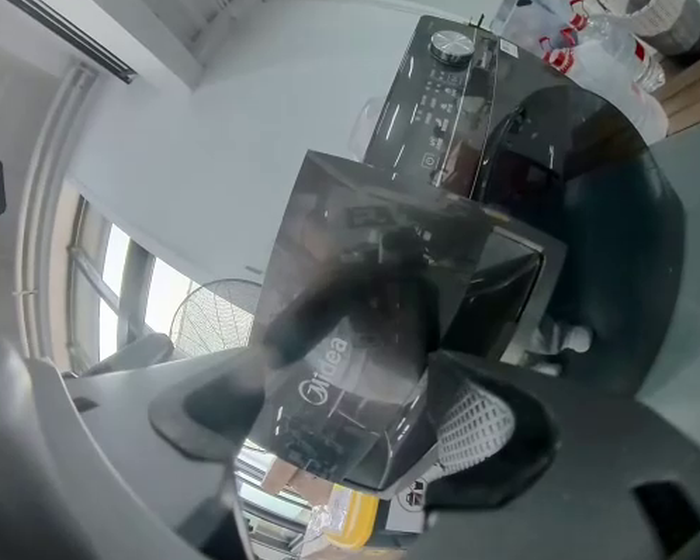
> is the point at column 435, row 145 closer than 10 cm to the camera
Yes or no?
no
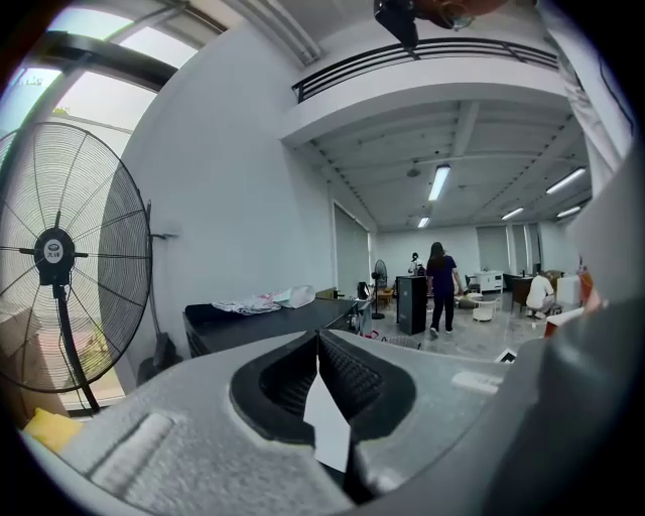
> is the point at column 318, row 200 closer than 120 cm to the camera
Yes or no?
no
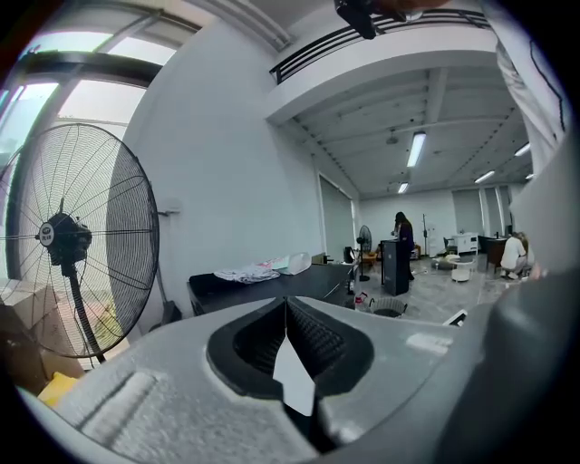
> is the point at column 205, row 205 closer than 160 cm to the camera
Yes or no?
yes
